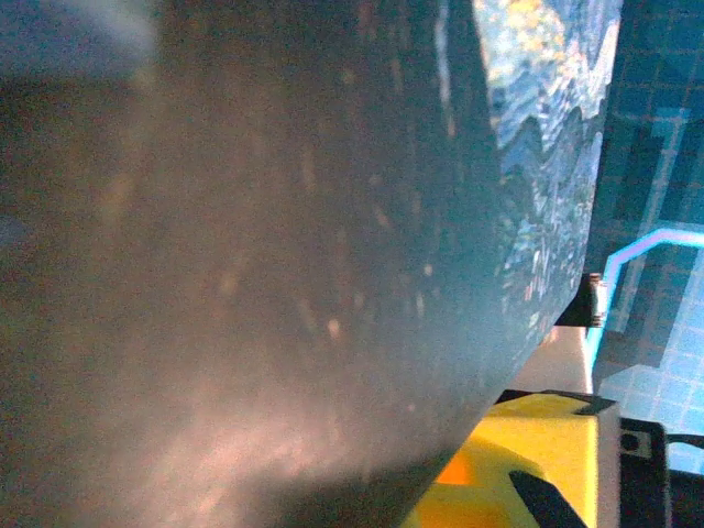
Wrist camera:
Prompt: Which one is less deep in the scene, the point at <552, 399> or the point at <606, 253>?
Response: The nearer one is the point at <552, 399>.

Prompt: Range to the point at <253, 274>? Answer in cm.
Response: Somewhere near 3.7 centimetres.

Prompt: Please report the distance between the lens and the point at <694, 200>. Answer in cm.
Response: 52.6 centimetres, roughly.

Prompt: If you stretched a string from the point at <634, 106> straight to the point at <606, 253>, how long would it be? Answer in cm.
Response: About 19.0 centimetres.

Prompt: How far off is the point at <597, 486> from whoever took this picture? Answer in cm.
Response: 10.1 centimetres or so.

Prompt: The point at <634, 106> or the point at <229, 466>, which one's closer?
Response: That's the point at <229, 466>.

Prompt: distance the point at <597, 486> and the point at <253, 274>
Answer in cm.
Response: I'd say 10.7 centimetres.

